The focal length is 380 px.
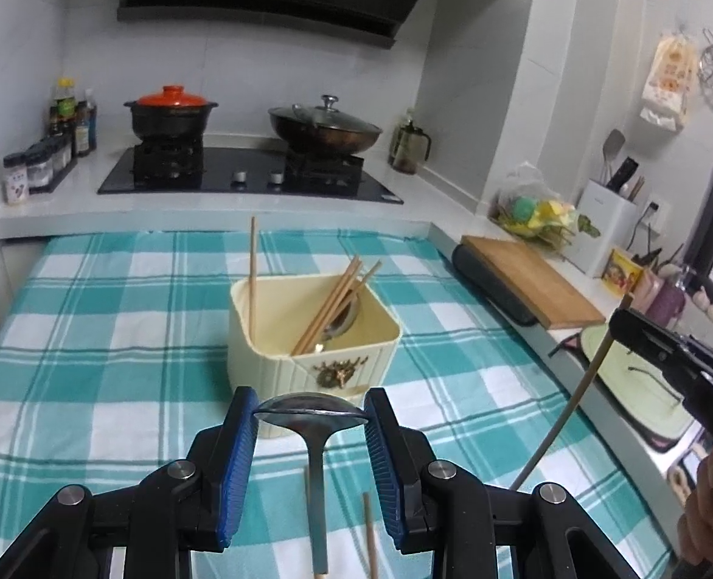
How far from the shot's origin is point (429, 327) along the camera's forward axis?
61.5cm

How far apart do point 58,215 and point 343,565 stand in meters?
0.733

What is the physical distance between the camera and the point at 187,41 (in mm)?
882

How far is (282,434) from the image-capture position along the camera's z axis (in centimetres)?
37.3

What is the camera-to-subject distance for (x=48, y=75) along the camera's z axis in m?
0.648

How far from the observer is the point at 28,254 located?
0.552 meters

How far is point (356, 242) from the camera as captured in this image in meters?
0.805

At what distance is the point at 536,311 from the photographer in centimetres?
60.6

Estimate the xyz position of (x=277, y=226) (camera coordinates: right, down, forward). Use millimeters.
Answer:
(-159, -129, 748)

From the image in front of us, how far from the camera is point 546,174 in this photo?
3.282 feet

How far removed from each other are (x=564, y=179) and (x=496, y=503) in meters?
1.113

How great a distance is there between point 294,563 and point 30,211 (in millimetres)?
759

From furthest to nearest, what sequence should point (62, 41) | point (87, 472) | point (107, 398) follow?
point (62, 41) → point (107, 398) → point (87, 472)

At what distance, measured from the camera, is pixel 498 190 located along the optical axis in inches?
40.35

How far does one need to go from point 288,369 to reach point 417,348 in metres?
0.288

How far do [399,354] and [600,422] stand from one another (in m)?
0.344

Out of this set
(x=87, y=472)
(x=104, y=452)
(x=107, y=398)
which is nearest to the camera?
(x=87, y=472)

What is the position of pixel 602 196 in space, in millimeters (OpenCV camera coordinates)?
(672, -252, 836)

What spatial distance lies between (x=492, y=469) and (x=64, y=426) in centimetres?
49.0

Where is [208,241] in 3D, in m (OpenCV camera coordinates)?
(-0.276, -0.092, 0.668)

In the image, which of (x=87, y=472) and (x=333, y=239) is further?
(x=333, y=239)

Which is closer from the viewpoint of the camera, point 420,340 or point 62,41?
point 420,340

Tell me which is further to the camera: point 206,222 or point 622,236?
point 622,236
